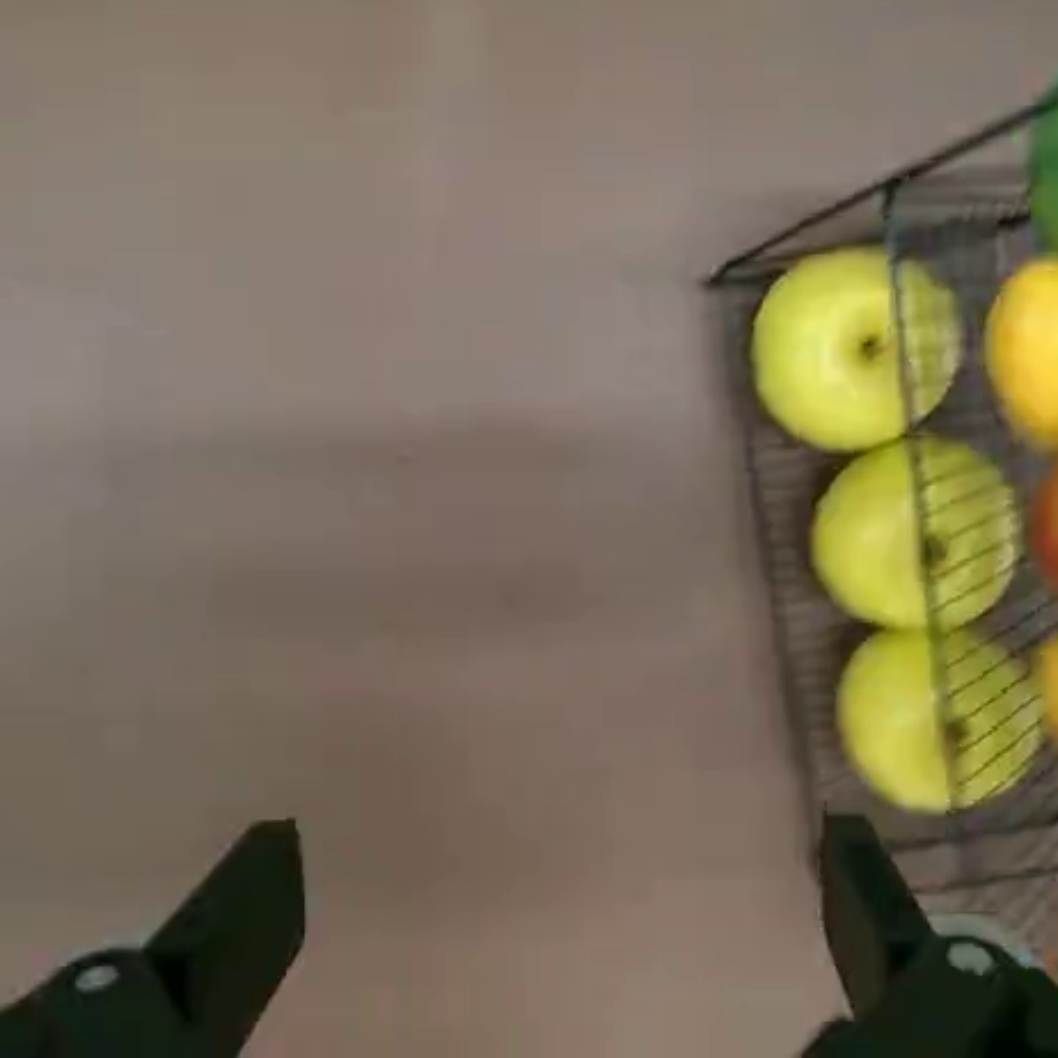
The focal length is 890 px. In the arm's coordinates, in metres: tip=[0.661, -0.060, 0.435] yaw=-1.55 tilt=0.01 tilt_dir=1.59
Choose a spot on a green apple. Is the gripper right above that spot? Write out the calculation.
Green apple: pixel (873, 553)
Spot straight below the gripper: (617, 521)
Gap right in the picture ≈ 0.143 m
Gap up in the picture ≈ -0.007 m
Picture right, in the arm's axes = (cos(yaw), sin(yaw)) = (cos(-1.55), sin(-1.55)) = (0.021, -1.000)
Picture up, in the arm's axes = (-sin(yaw), cos(yaw)) = (1.000, 0.021)
Move = gap right * picture right + gap up * picture up = 0.143 * (0.021, -1.000) + (-0.007) * (1.000, 0.021) = (-0.004, -0.143) m
New position = tip + move = (0.661, -0.060) + (-0.004, -0.143) = (0.657, -0.203) m
Distance to move = sqrt((-0.004)^2 + (-0.143)^2) = 0.143 m
Lined up (within 0.02 m)? 0.143 >= 0.02, so no
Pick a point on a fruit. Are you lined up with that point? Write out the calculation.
Fruit: pixel (827, 346)
Spot straight below the gripper: (617, 521)
Gap right in the picture ≈ 0.113 m
Gap up in the picture ≈ 0.104 m
Picture right, in the arm's axes = (cos(yaw), sin(yaw)) = (cos(-1.55), sin(-1.55)) = (0.021, -1.000)
Picture up, in the arm's axes = (-sin(yaw), cos(yaw)) = (1.000, 0.021)
Move = gap right * picture right + gap up * picture up = 0.113 * (0.021, -1.000) + 0.104 * (1.000, 0.021) = (0.106, -0.111) m
New position = tip + move = (0.661, -0.060) + (0.106, -0.111) = (0.767, -0.171) m
Distance to move = sqrt(0.106^2 + (-0.111)^2) = 0.153 m
Lined up (within 0.02 m)? 0.153 >= 0.02, so no
